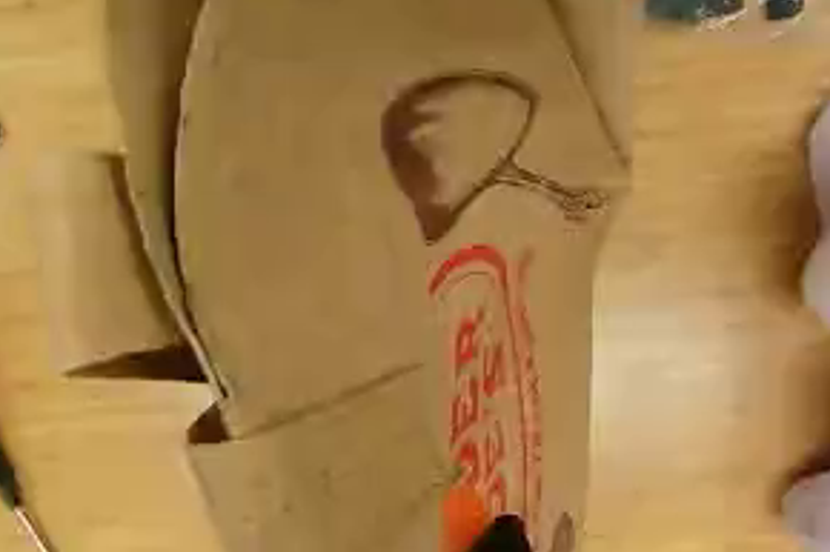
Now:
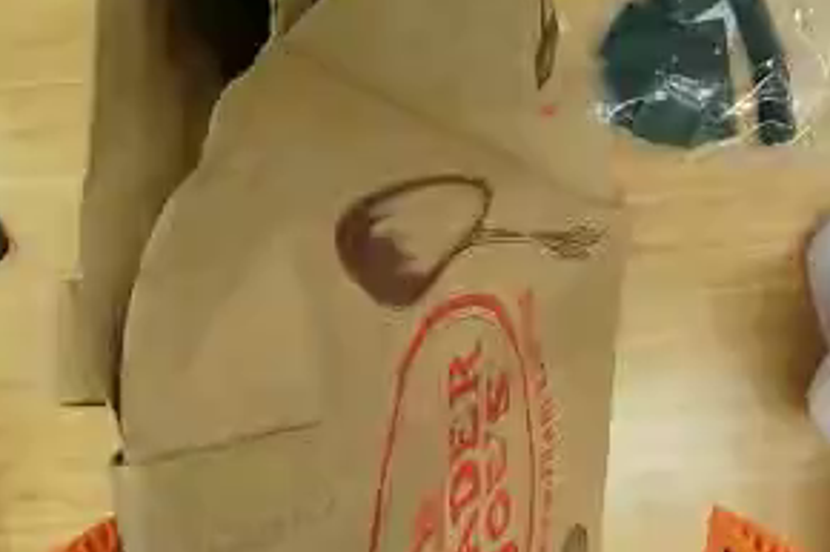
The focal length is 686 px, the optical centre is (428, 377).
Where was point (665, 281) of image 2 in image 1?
[665, 165]
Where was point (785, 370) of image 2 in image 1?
[780, 255]
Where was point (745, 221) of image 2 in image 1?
[748, 102]
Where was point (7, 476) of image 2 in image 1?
[8, 365]
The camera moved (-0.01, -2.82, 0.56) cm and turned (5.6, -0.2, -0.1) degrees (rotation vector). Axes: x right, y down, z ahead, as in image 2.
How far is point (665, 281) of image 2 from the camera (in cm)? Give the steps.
In image 1: (665, 165)
Lens distortion: small
Corrected for the turn = (665, 165) rotated by (-5.6, 0.2, 0.1) degrees = (662, 237)
Shift in y = 237 − 281 = -44 px
Pixels from centre = 237 − 377 = -140 px
Depth = (focal length × move down − pixels from centre × move ahead) / shift = (686 × (-2.82) − (-140) × 0.56) / (-44) = (-1934.52 − (-78.4)) / (-44) = -1856.12 / (-44) = 42.2 cm
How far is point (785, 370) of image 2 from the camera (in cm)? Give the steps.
In image 1: (780, 255)
Lens distortion: small
Corrected for the turn = (780, 255) rotated by (-5.6, 0.2, 0.1) degrees = (779, 324)
Shift in y = 324 − 370 = -46 px
Pixels from centre = 324 − 377 = -53 px
Depth = (focal length × move down − pixels from centre × move ahead) / shift = (686 × (-2.82) − (-53) × 0.56) / (-46) = (-1934.52 − (-29.68)) / (-46) = -1904.84 / (-46) = 41.4 cm
